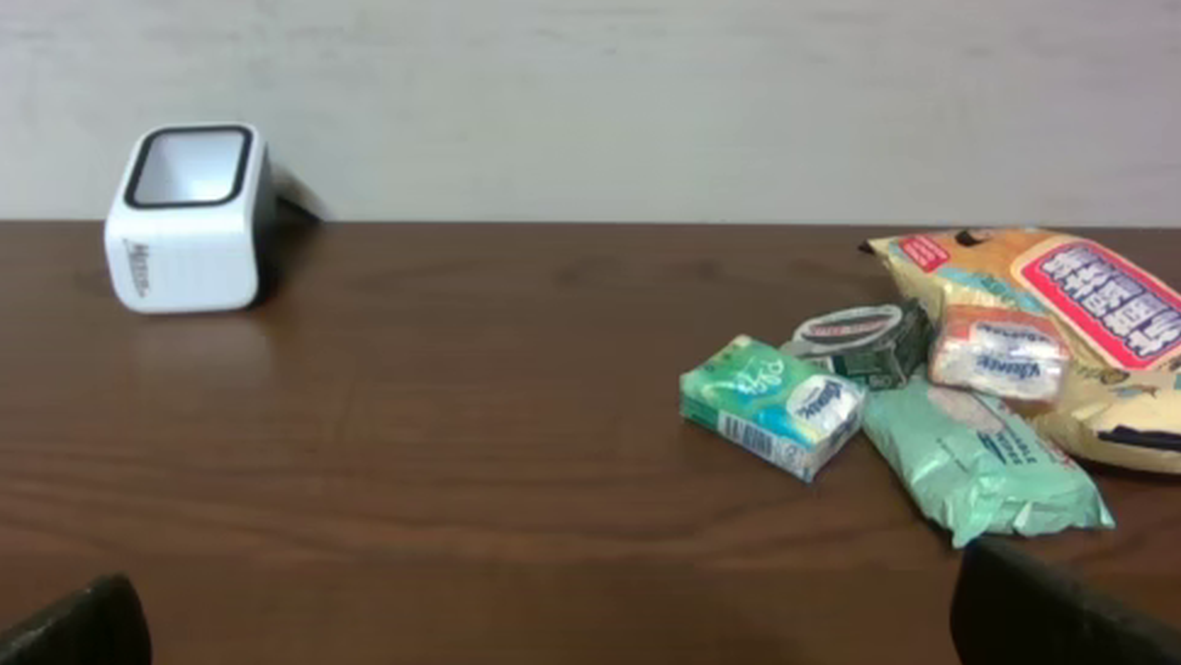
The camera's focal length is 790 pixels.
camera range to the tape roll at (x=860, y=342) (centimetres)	39.9
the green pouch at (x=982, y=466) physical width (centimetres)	9.2
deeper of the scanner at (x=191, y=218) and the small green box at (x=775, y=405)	scanner
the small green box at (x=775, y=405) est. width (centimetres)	5.1
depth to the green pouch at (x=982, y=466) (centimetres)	32.5
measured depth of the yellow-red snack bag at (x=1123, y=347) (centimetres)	37.9
